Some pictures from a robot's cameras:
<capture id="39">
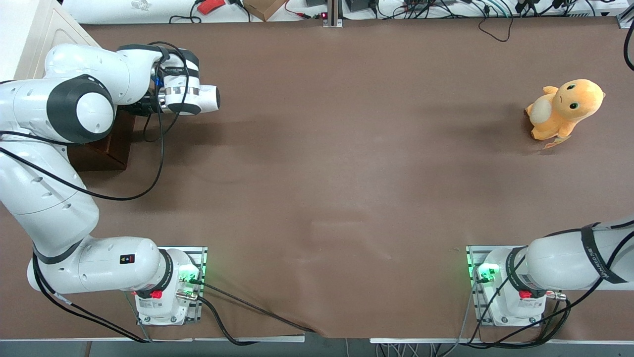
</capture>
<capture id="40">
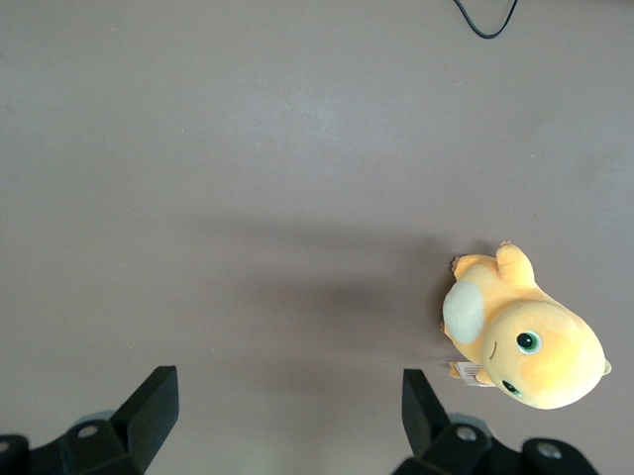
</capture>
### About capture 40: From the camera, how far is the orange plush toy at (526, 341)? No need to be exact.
0.44 meters

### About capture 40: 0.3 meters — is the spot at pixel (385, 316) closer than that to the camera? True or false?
False

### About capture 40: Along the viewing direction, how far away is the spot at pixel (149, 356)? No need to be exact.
0.63 meters

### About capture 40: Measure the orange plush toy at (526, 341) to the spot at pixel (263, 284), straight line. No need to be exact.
0.35 meters

